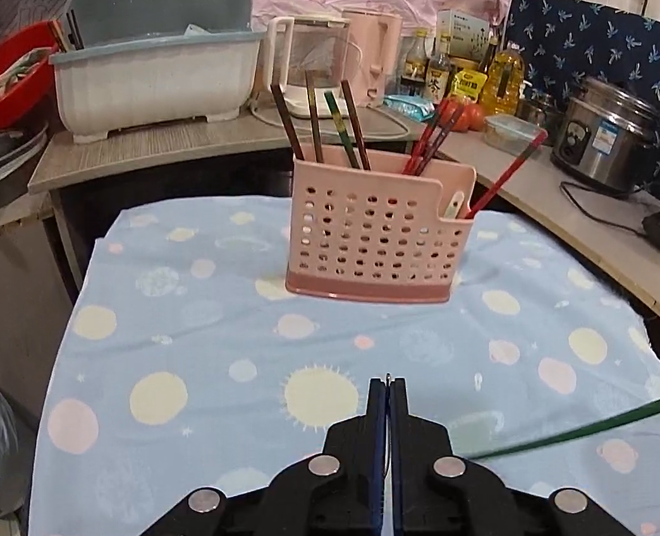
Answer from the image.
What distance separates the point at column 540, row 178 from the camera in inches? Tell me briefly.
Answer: Roughly 29.7 inches from the viewpoint.
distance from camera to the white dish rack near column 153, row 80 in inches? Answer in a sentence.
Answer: I'd say 22.5 inches.
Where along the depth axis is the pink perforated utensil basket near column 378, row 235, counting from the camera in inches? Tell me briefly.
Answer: Depth: 14.7 inches.
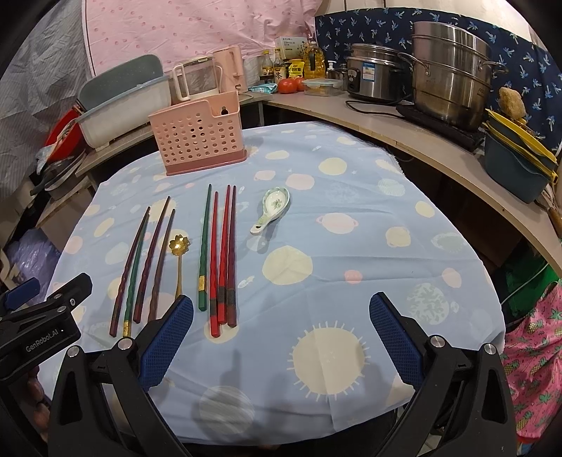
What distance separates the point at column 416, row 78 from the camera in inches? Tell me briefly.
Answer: Roughly 17.0 inches from the viewpoint.
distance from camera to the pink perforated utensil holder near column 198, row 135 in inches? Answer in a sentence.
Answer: I'd say 14.7 inches.
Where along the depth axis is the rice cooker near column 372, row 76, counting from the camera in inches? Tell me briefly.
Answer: Depth: 24.1 inches.
